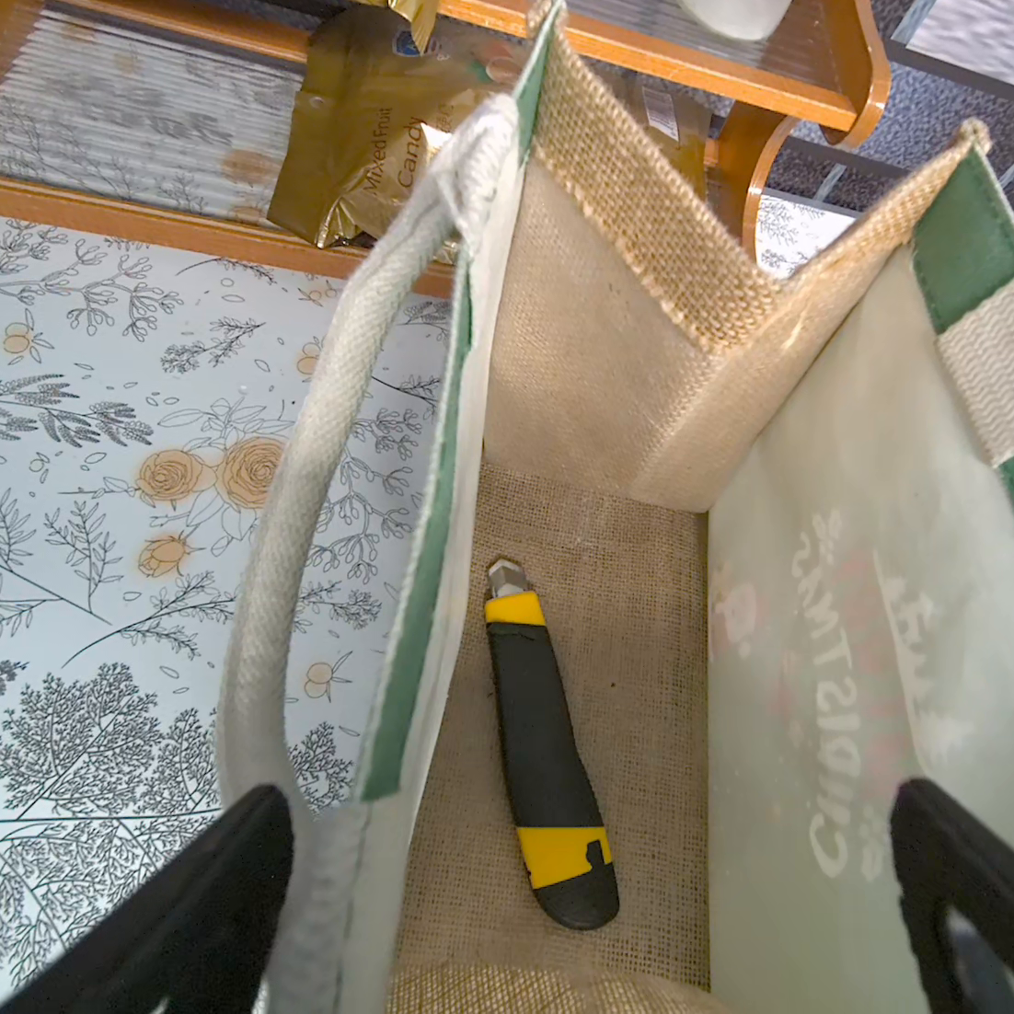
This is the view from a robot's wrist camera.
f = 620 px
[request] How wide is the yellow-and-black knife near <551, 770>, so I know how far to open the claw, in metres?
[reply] 0.034
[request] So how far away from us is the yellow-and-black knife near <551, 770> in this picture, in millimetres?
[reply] 280
